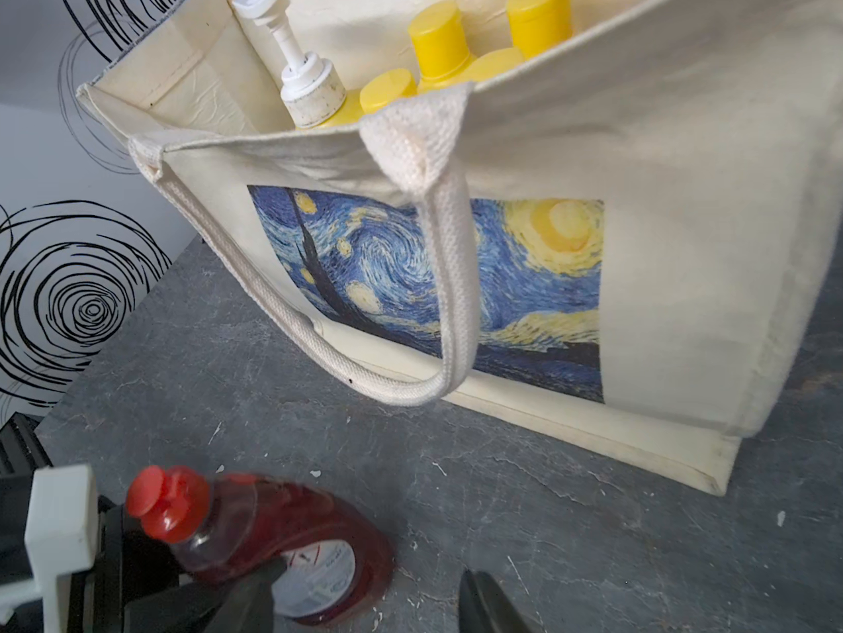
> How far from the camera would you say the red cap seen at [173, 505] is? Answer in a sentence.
Along the camera's viewing axis, the red cap seen at [173, 505] is 19.5cm out.
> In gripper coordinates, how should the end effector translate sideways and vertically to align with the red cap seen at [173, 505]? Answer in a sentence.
The alignment correction needed for the red cap seen at [173, 505] in the gripper's own frame is 8.5cm left and 5.9cm down.
